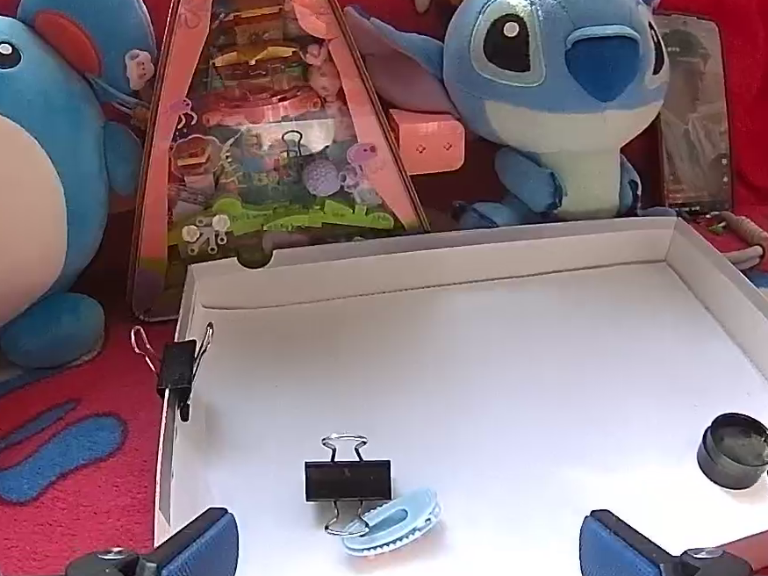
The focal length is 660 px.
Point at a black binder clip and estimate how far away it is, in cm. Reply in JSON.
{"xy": [336, 481], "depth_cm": 24.2}
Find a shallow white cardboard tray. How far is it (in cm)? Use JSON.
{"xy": [536, 374], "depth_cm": 31.9}
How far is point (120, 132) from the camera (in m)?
0.312
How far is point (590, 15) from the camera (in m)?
0.310
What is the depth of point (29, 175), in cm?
26.3
